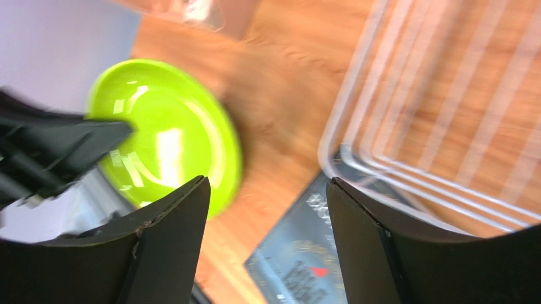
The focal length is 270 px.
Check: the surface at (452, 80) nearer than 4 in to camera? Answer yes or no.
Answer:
No
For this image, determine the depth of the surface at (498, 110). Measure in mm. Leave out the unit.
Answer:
231
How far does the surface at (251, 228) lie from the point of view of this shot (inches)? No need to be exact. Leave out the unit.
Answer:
15
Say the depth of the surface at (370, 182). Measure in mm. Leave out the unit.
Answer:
272
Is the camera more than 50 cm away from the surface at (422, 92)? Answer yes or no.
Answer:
No
